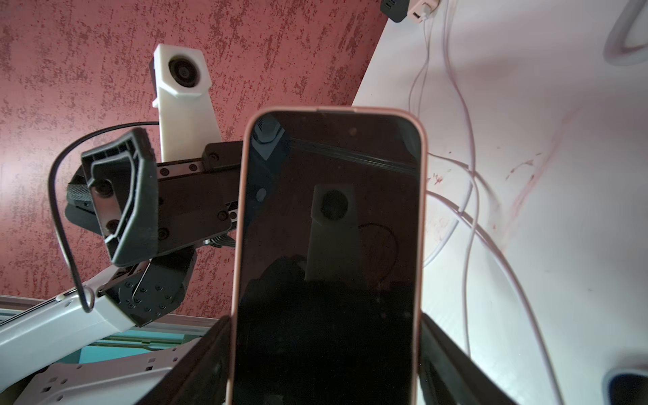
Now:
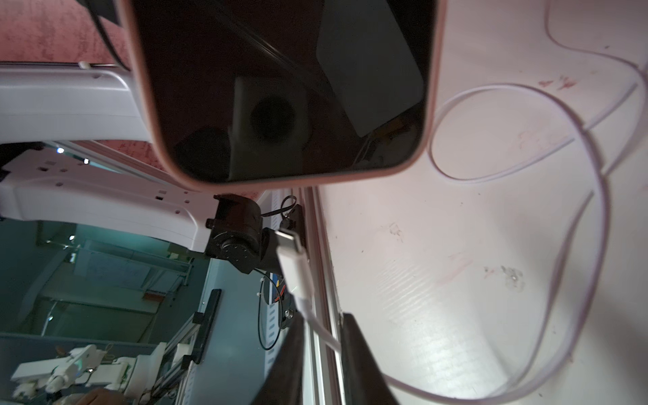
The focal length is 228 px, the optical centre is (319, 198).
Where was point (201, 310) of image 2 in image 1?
out of view
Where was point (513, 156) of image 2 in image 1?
[425, 240]
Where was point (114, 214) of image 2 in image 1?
[110, 389]
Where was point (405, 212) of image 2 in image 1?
hidden
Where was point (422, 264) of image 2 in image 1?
hidden
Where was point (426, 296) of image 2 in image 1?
hidden
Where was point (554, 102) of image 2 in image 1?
[435, 193]
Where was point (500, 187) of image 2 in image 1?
[424, 267]
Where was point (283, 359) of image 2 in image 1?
on the gripper
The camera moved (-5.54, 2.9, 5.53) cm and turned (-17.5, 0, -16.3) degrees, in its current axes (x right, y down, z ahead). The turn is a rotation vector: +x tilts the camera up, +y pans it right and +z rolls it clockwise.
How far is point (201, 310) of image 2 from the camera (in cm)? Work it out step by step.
In image 1: out of view, so can't triangulate
Depth by eye ≈ 70.7 cm
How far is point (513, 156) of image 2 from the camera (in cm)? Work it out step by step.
In image 1: (425, 240)
Lens distortion: small
With the camera's turn undone = (425, 240) rotated by (17.5, 0, 16.3) degrees = (416, 198)
Shift in x = 416 - 513 = -97 px
Pixels from centre = 416 - 319 = 97 px
Depth = (focal length · move right - pixels from centre · move ahead) / shift = (228 · (-5.54) - 97 · 5.53) / (-97) = (-1263.12 - 536.41) / (-97) = -1799.53 / (-97) = 18.6 cm
